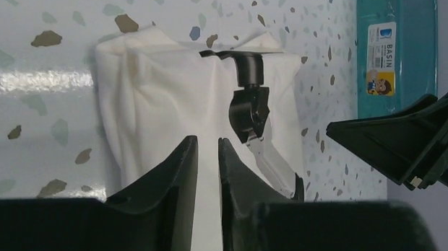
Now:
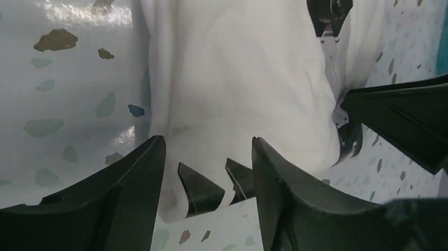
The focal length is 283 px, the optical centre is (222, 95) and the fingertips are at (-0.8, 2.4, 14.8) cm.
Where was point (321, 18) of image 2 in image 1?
[244, 129]
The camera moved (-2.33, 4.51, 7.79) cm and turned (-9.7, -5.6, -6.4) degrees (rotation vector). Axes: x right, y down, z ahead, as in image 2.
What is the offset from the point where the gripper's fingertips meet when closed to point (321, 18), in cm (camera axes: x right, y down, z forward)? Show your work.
In image 1: (244, 129)
Lens distortion: small
Corrected for the turn = (244, 129) rotated by (9.7, 5.6, 6.4) degrees = (271, 85)
Shift in y = 85 − 18 = 67 px
Pixels from centre = 85 − 95 = -10 px
Depth = (focal length × move down − pixels from centre × move ahead) ÷ shift = (283 × 4.51 − (-10) × 7.79) ÷ 67 = (1276.33 − (-77.9)) ÷ 67 = 1354.23 ÷ 67 = 20.2 cm
Right of the camera = (x − centre x) × depth ÷ focal length = (321 − 222) × 20.2 ÷ 283 = 7.1 cm
Down from the camera = (y − centre y) × depth ÷ focal length = (18 − 95) × 20.2 ÷ 283 = -5.5 cm
From the fingertips = (right, down, depth) − fingertips = (7.1, -5.5, 20.2) − (-0.8, 2.4, 14.8) = (7.9, -7.9, 5.4) cm
Between the fingers? no
